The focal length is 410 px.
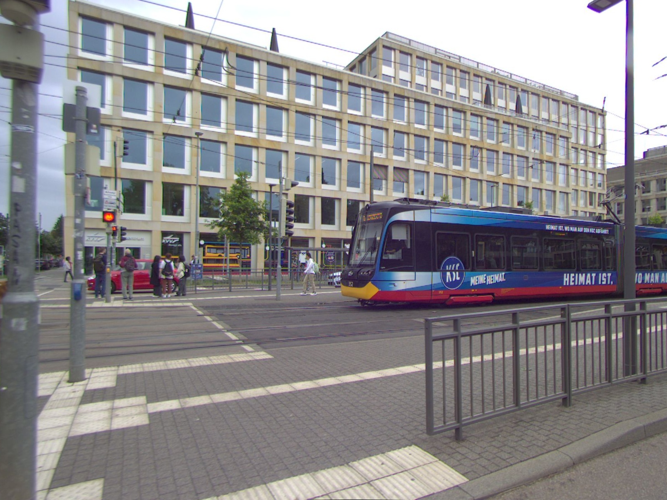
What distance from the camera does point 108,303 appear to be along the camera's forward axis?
13.7m

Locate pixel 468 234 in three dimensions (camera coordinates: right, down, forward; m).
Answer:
(4.66, -0.52, 13.87)

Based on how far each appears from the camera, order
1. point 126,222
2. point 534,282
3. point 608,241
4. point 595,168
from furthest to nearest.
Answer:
point 595,168, point 126,222, point 608,241, point 534,282

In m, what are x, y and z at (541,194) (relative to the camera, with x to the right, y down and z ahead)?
(27.65, -7.12, 53.04)

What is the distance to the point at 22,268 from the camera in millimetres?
2167

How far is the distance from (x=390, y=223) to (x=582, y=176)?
256 ft

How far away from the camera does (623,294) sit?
4.67 m

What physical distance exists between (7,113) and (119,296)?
14420 millimetres

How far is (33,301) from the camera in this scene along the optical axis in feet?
7.41

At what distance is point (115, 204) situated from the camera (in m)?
14.8

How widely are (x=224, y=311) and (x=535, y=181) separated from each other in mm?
51421

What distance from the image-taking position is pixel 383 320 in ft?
33.5

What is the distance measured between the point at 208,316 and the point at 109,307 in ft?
12.7

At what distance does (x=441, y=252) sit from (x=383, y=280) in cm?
287

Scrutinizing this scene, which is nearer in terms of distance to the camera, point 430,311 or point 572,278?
point 430,311

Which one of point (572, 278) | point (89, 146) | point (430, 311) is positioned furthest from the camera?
point (572, 278)

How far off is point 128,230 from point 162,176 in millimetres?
4711

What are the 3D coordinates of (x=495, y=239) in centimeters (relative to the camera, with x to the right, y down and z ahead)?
(709, -45, 1761)

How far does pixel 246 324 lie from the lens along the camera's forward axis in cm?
952

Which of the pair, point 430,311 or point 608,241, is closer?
point 430,311

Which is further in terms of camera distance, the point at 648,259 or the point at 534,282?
the point at 648,259

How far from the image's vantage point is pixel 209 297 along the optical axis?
15.2 meters

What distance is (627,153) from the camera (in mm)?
4753
